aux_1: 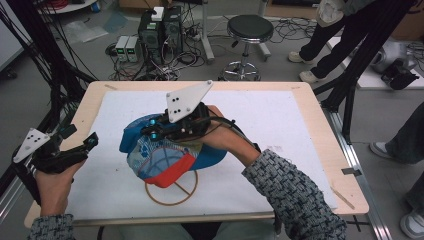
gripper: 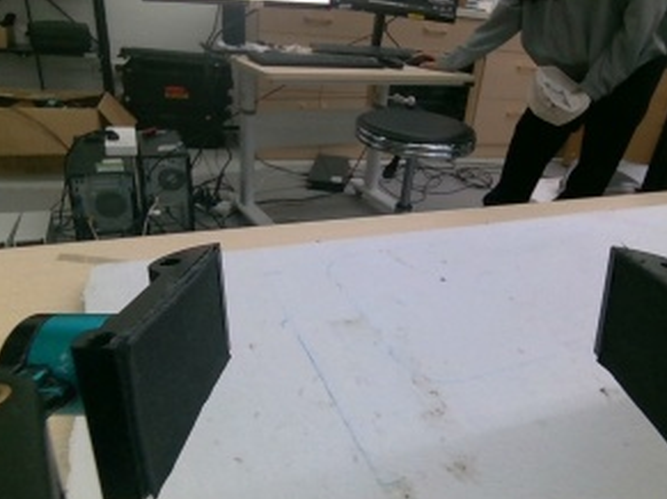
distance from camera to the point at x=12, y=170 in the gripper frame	2.39 meters
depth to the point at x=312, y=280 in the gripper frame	0.42 meters
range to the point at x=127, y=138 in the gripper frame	1.62 meters
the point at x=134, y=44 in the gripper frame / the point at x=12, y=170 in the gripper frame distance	0.99 meters
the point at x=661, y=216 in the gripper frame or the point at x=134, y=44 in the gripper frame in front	the point at x=661, y=216 in the gripper frame
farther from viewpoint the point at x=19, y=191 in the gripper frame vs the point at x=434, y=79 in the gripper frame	the point at x=19, y=191 in the gripper frame
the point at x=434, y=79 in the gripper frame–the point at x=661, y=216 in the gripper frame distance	1.15 meters
